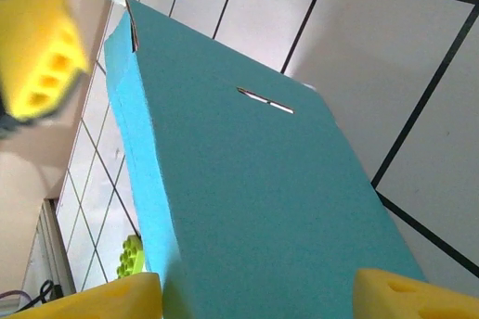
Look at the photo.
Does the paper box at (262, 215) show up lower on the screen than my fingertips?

no

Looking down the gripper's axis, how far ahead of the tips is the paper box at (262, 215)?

0.025 meters

